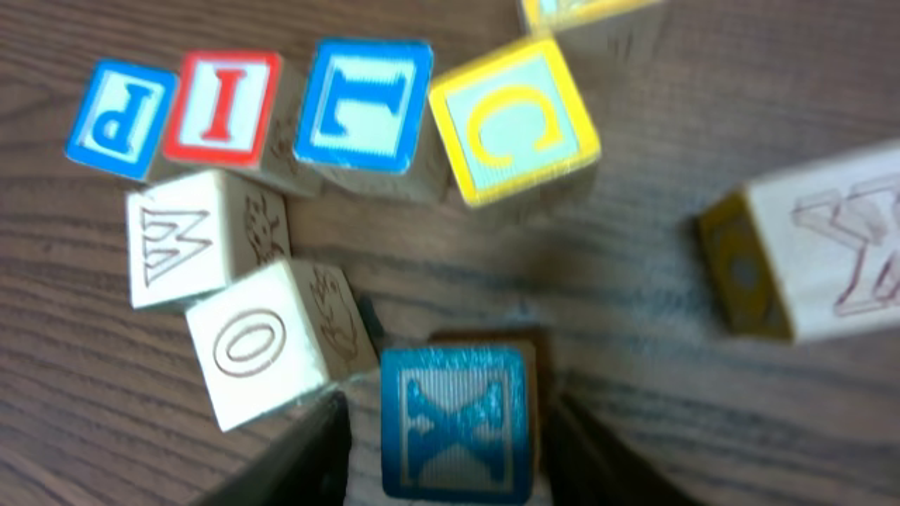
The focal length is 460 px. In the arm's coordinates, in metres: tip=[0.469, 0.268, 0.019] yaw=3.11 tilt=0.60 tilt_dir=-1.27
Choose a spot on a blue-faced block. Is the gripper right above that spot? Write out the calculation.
Blue-faced block: at (457, 451)
Spot straight below the gripper: (445, 418)
Offset right in the picture ≈ 0.004 m
Offset up in the picture ≈ -0.005 m
Picture right, in the arm's axes = (cos(yaw), sin(yaw)) = (cos(3.11), sin(3.11)) = (-1.000, 0.032)
Picture up, in the arm's axes = (-sin(yaw), cos(yaw)) = (-0.032, -1.000)
Move = offset right × picture right + offset up × picture up = 0.004 × (-1.000, 0.032) + (-0.005) × (-0.032, -1.000) = (-0.004, 0.005) m
Goal = tip + move = (0.469, 0.268) + (-0.004, 0.005) = (0.465, 0.273) m
Length of the move = √((-0.004)² + 0.005²) = 0.006 m
Lined up (within 0.02 m)? 0.006 < 0.02, so yes
